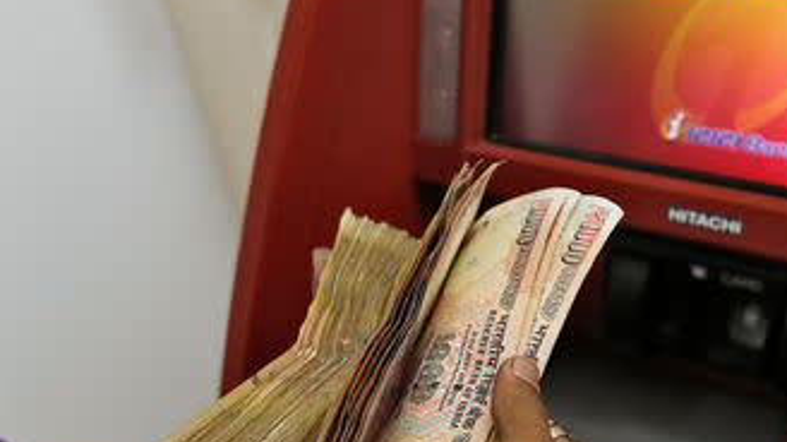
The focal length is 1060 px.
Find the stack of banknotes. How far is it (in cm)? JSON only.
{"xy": [368, 404], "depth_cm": 38.7}
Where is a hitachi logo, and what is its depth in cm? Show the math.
Position in the image: (706, 222)
Opposite edges: (668, 212), (742, 229)
Apparent size = √((742 - 668)² + (229 - 212)²) = 76 px
True size ≈ 3.5 cm
Depth = focal length · true size / apparent size = 1060 · 3.5 / 76 = 48.8 cm
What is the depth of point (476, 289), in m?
0.44
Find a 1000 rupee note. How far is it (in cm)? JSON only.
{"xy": [459, 383], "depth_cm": 41.8}
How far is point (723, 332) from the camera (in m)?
0.54
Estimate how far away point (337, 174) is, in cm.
52.4
